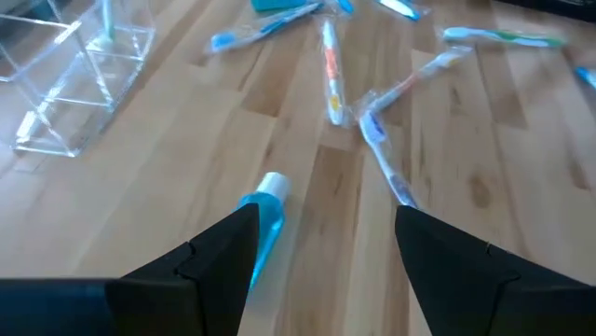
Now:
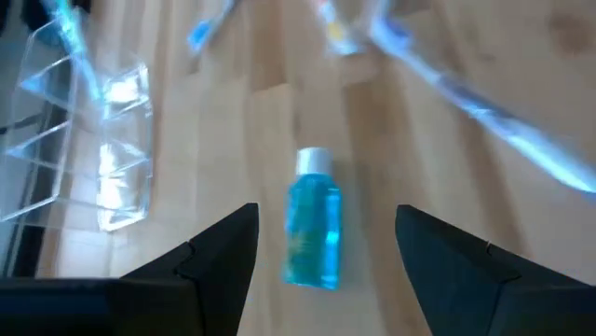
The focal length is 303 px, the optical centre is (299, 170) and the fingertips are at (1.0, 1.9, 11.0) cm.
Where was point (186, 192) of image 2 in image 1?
[135, 156]
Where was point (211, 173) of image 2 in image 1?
[169, 152]
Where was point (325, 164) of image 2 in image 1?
[282, 194]
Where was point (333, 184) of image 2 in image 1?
[282, 212]
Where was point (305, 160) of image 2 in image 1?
[268, 181]
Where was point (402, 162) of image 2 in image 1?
[342, 224]
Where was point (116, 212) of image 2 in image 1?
[43, 136]
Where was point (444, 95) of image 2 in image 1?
[392, 190]
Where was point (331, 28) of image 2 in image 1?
[332, 99]
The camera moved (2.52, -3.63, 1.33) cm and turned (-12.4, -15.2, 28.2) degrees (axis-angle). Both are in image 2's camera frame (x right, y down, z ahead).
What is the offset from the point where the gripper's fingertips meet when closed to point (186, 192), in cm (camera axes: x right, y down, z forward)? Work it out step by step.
Match in image 1: (135, 156)
Lens distortion: small
With the camera's turn undone = (135, 156) rotated by (12.4, 15.2, -28.2) degrees = (221, 150)
Parallax in y = 150 - 192 = -42 px
Pixels from centre = 150 - 170 = -20 px
Depth = (focal length * move down - pixels from centre * move ahead) / parallax = (303 * (-3.63) - (-20) * 1.33) / (-42) = (-1099.89 - (-26.6)) / (-42) = -1073.29 / (-42) = 25.6 cm
Right of the camera = (x - centre x) * depth / focal length = (186 - 299) * 25.6 / 303 = -9.5 cm
Down from the camera = (y - centre y) * depth / focal length = (192 - 170) * 25.6 / 303 = 1.9 cm
From the fingertips = (right, down, depth) - fingertips = (-9.5, 1.9, 25.6) - (1.0, 1.9, 11.0) = (-10.5, 0.0, 14.6) cm
Would the fingertips close on that exact spot? no
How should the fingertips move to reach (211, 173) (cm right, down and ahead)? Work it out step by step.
Match in image 1: (169, 152)
Lens distortion: small
With the camera's turn undone = (169, 152) rotated by (12.4, 15.2, -28.2) degrees = (243, 133)
Parallax in y = 133 - 173 = -40 px
Pixels from centre = 133 - 170 = -37 px
Depth = (focal length * move down - pixels from centre * move ahead) / parallax = (303 * (-3.63) - (-37) * 1.33) / (-40) = (-1099.89 - (-49.21)) / (-40) = -1050.68 / (-40) = 26.3 cm
Right of the camera = (x - centre x) * depth / focal length = (211 - 299) * 26.3 / 303 = -7.6 cm
Down from the camera = (y - centre y) * depth / focal length = (173 - 170) * 26.3 / 303 = 0.3 cm
From the fingertips = (right, down, depth) - fingertips = (-7.6, 0.3, 26.3) - (1.0, 1.9, 11.0) = (-8.6, -1.6, 15.3) cm
Would the fingertips close on that exact spot? no
